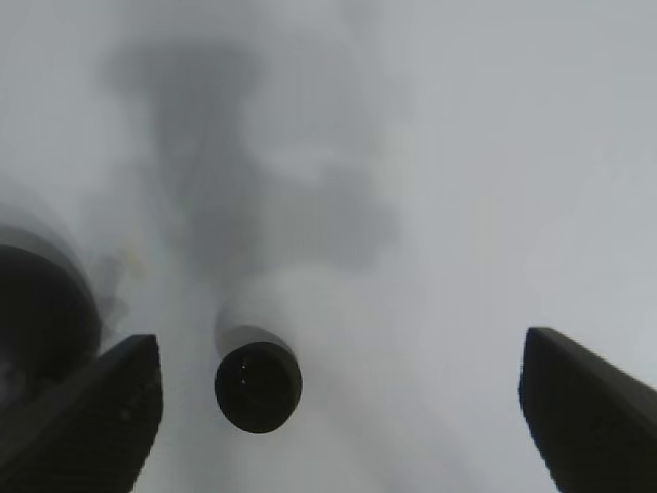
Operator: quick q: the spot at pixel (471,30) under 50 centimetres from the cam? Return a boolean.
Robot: true
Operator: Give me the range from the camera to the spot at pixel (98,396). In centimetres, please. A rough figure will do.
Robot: 9
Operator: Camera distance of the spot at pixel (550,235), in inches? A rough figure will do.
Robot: 12
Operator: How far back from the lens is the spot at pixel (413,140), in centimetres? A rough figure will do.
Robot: 31
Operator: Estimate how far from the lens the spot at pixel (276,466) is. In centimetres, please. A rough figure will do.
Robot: 32
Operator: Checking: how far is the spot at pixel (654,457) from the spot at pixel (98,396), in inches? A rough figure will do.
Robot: 4
